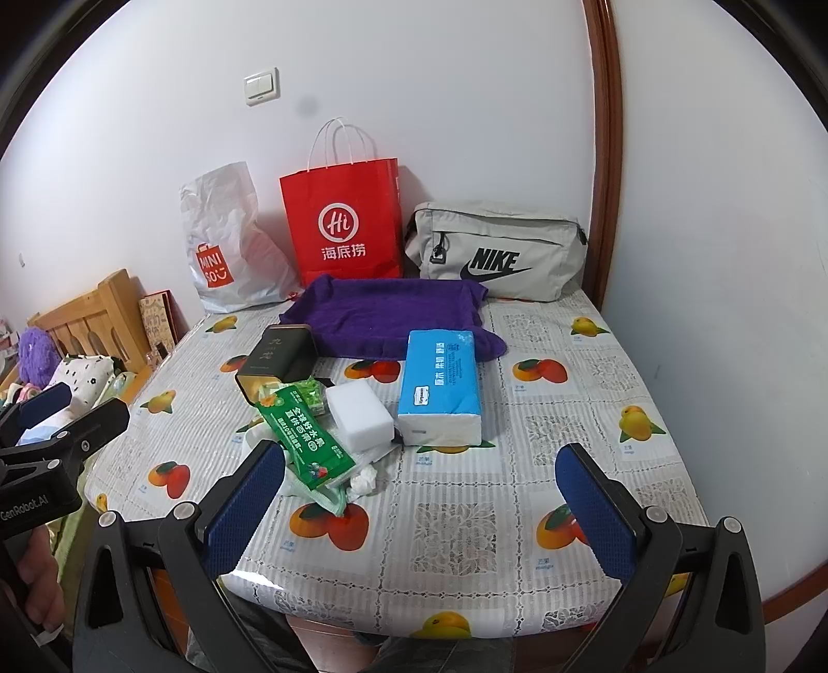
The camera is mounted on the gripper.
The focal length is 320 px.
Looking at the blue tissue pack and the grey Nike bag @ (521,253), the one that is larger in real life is the grey Nike bag.
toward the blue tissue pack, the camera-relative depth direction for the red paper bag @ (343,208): closer
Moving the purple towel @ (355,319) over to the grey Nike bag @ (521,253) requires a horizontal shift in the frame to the right.
